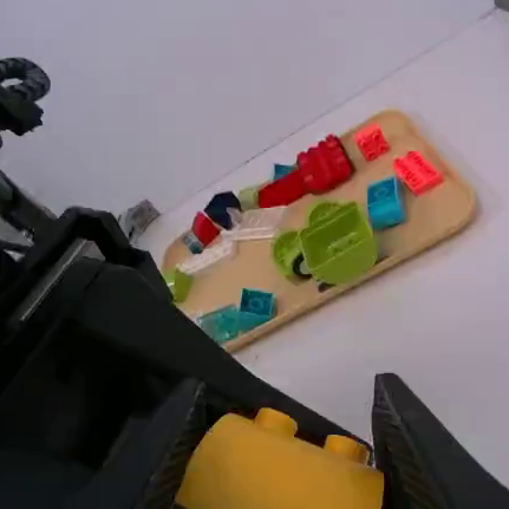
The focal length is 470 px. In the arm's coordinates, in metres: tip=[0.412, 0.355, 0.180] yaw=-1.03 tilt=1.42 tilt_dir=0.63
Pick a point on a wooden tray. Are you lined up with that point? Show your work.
Wooden tray: at (439, 209)
Where the gripper would land, going straight down: (327, 434)
Offset right in the picture ≈ 0.041 m
Offset up in the picture ≈ 0.307 m
Picture right, in the arm's axes = (cos(yaw), sin(yaw)) = (cos(-1.03), sin(-1.03)) = (0.515, -0.857)
Picture up, in the arm's axes = (-sin(yaw), cos(yaw)) = (0.857, 0.515)
Move = offset right × picture right + offset up × picture up = 0.041 × (0.515, -0.857) + 0.307 × (0.857, 0.515) = (0.284, 0.123) m
Goal = tip + move = (0.412, 0.355) + (0.284, 0.123) = (0.696, 0.478) m
Distance to move = √(0.284² + 0.123²) = 0.309 m
Lined up (within 0.02 m)? 0.309 ≥ 0.02, so no
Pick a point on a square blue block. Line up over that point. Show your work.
Square blue block: at (386, 204)
Where the gripper would land, going straight down: (327, 434)
Offset right in the picture ≈ -0.002 m
Offset up in the picture ≈ 0.324 m
Picture right, in the arm's axes = (cos(yaw), sin(yaw)) = (cos(-1.03), sin(-1.03)) = (0.515, -0.857)
Picture up, in the arm's axes = (-sin(yaw), cos(yaw)) = (0.857, 0.515)
Move = offset right × picture right + offset up × picture up = -0.002 × (0.515, -0.857) + 0.324 × (0.857, 0.515) = (0.277, 0.169) m
Goal = tip + move = (0.412, 0.355) + (0.277, 0.169) = (0.689, 0.524) m
Distance to move = √(0.277² + 0.169²) = 0.324 m
Already lined up (within 0.02 m)? 0.324 ≥ 0.02, so no
